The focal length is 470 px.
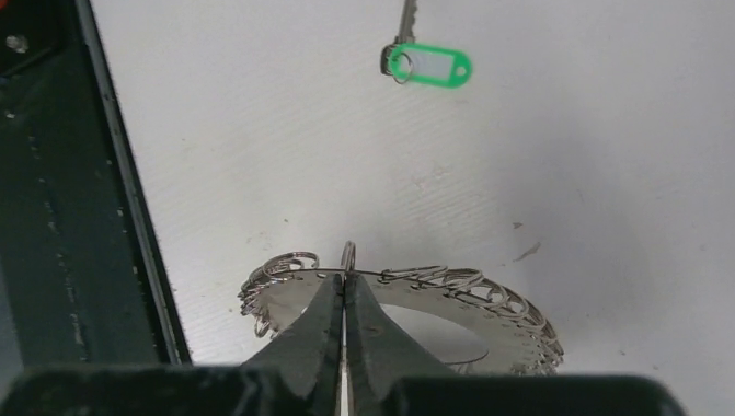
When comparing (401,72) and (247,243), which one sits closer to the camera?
(401,72)

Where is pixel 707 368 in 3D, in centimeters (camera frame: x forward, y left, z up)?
(23.9, -17.1, -8.1)

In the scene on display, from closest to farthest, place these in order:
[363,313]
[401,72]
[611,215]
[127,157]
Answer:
[363,313] → [611,215] → [401,72] → [127,157]

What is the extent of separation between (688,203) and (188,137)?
11.97 inches

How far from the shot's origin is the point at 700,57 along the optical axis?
25.0cm

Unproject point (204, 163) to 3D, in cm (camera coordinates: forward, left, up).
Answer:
(32.4, 11.3, 3.0)

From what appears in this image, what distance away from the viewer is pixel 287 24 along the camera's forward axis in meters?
0.313

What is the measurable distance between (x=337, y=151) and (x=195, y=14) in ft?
0.485

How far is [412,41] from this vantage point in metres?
0.290

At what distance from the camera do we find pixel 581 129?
262 millimetres

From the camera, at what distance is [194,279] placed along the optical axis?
1.051 ft

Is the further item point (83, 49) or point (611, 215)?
point (83, 49)

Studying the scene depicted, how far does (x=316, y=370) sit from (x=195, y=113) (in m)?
0.291

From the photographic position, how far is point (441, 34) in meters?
0.286

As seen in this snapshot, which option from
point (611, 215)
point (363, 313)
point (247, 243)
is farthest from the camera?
point (247, 243)

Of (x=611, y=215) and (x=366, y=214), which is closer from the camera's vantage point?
(x=611, y=215)

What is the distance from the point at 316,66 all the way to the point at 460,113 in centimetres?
9.8

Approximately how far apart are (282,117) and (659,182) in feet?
0.725

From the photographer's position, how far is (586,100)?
0.263 meters

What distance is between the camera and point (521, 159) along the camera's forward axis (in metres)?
0.269

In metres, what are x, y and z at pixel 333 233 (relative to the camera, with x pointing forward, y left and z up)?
(0.296, 0.022, -0.016)

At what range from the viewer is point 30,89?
0.370 m
